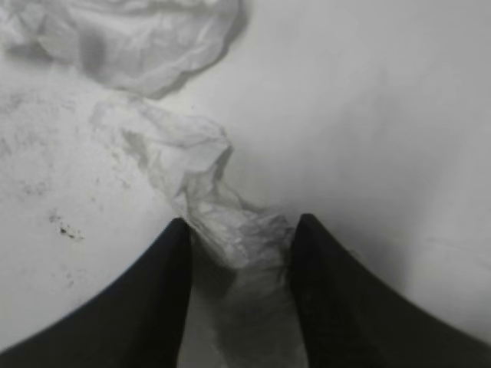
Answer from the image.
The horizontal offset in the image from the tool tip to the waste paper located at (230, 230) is 4 mm left.
